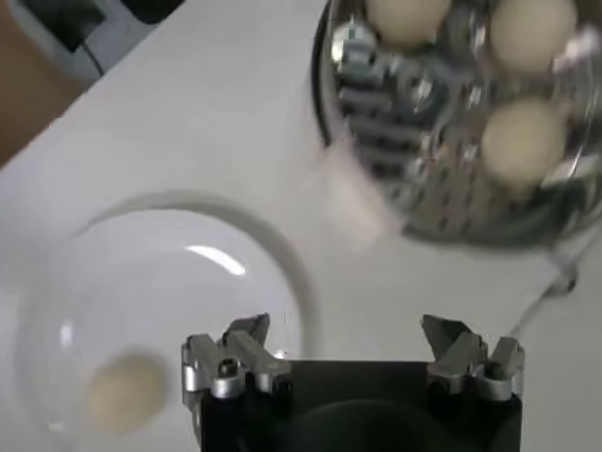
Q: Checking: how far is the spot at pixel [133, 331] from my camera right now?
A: 48.3 centimeters.
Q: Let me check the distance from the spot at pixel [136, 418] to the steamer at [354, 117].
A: 42.0 centimeters.
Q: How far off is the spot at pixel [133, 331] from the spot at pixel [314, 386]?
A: 39.5 centimeters.
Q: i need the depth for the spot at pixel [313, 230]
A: 50.5 centimeters.
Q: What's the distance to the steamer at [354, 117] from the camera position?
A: 35.5 centimeters.
